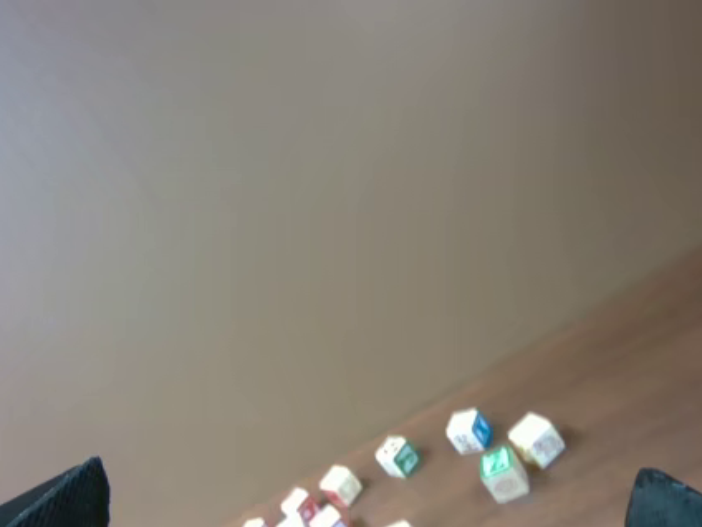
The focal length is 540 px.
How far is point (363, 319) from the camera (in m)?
0.658
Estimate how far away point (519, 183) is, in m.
0.602
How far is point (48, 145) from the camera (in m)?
0.601
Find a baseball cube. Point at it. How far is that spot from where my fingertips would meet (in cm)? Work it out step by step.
Where the fingertips would meet: pixel (367, 494), depth ≈ 9.5 cm
Baseball cube: pixel (504, 478), depth ≈ 45.4 cm
Ahead = object depth − fingertip depth = 45.4 − 9.5 = 35.9 cm
Right of the fingertips ≈ 11.5 cm
Down from the fingertips ≈ 11.9 cm
Distance = √(ahead² + right² + down²) = √(35.9² + 11.5² + 11.9²) = 39.5 cm
